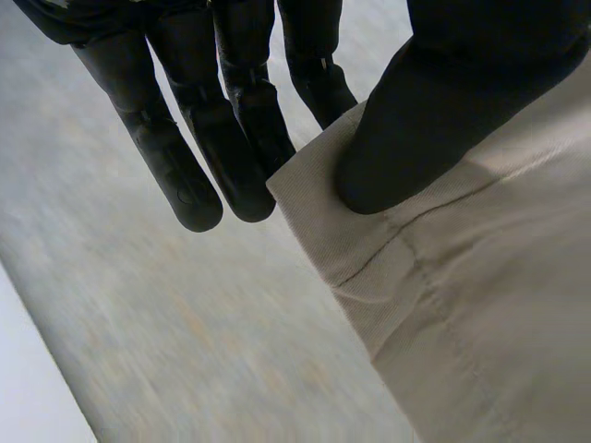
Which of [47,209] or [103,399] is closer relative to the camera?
[103,399]

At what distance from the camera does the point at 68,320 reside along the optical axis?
62.0cm

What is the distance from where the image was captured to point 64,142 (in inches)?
28.68

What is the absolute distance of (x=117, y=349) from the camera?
59.6 centimetres

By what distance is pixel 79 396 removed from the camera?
0.580 metres

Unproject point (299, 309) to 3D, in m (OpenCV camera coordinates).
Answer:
(0.005, 0.136, 0.578)

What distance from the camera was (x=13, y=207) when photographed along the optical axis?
69.8 centimetres

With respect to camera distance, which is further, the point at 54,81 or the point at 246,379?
the point at 54,81

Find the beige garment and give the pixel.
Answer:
[480, 305]

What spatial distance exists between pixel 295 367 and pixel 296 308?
0.089m

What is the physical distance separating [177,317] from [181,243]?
12.6 centimetres

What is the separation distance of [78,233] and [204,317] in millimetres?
296

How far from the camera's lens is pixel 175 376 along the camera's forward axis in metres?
0.571

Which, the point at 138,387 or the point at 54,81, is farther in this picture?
the point at 54,81

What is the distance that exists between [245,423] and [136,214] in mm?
403

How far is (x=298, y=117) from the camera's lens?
27.10 inches

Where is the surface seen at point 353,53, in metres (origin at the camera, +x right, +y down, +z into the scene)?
(0.113, -0.341, 0.716)

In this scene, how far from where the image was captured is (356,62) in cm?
70.9
